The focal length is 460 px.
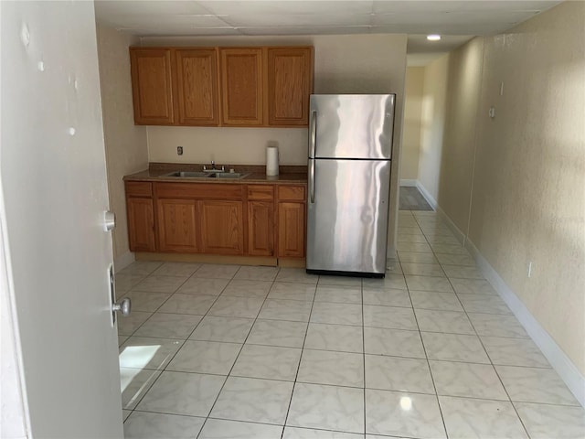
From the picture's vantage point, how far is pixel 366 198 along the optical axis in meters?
4.06

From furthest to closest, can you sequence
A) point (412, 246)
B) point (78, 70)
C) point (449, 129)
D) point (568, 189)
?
1. point (449, 129)
2. point (412, 246)
3. point (568, 189)
4. point (78, 70)

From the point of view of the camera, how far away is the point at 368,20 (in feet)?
12.0

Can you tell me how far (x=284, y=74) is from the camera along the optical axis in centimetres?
434

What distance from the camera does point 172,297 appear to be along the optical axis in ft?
12.5

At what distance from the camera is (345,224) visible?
4145 mm

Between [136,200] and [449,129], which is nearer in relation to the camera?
[136,200]

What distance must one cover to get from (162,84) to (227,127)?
747 millimetres

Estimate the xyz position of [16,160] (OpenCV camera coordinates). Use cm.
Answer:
(-53, -11, 88)

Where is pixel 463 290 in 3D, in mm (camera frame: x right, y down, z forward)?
(1486, 614, 3996)

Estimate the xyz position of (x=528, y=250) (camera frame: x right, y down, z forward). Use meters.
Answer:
(1.68, 0.22, 3.27)

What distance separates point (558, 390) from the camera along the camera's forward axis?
2.54m

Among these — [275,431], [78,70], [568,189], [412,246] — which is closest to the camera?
[78,70]

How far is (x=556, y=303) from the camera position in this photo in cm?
279

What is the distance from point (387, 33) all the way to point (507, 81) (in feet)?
3.81

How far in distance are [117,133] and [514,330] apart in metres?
3.74

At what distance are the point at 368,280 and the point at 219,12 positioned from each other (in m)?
2.56

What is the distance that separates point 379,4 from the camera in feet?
10.1

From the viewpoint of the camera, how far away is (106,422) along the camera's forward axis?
57.6 inches

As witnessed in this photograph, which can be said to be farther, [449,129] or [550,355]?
[449,129]

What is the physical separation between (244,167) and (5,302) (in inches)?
161

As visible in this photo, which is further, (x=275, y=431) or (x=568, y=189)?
(x=568, y=189)

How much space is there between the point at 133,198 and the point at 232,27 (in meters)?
1.85
